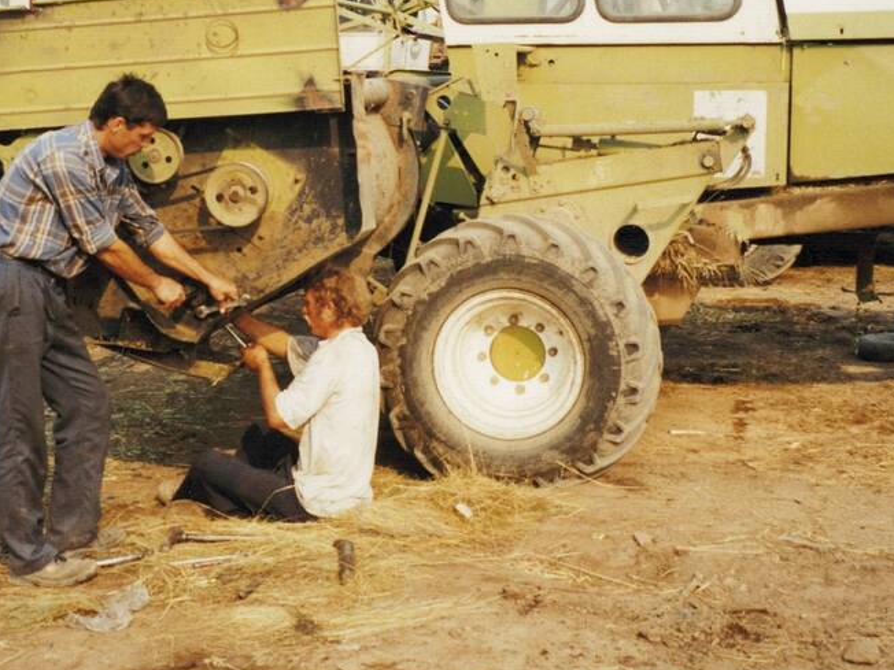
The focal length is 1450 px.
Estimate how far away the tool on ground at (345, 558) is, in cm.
490.6
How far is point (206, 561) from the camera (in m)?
5.008
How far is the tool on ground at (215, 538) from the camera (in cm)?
523.8
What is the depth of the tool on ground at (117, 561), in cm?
502.7
